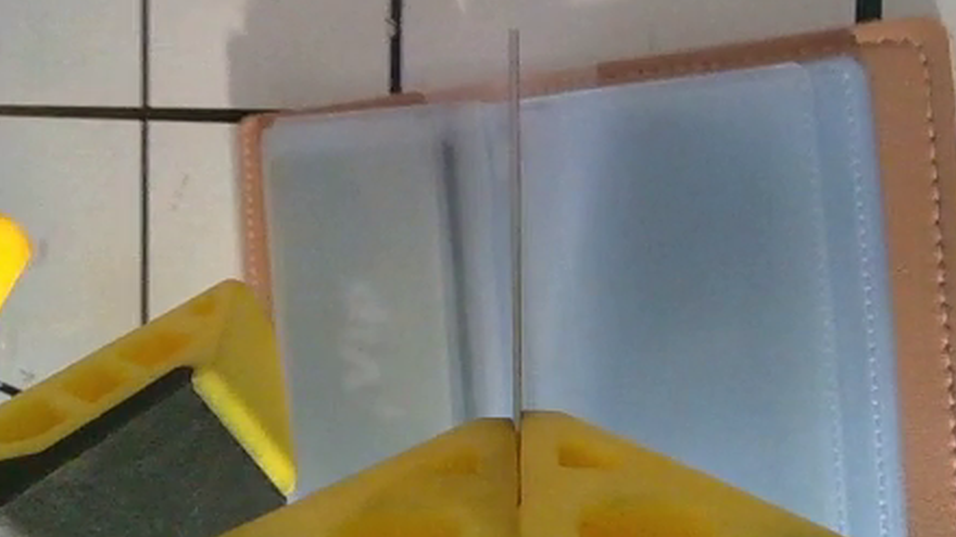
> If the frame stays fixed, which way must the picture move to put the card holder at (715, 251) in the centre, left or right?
left
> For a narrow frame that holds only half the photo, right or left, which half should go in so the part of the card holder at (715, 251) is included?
right
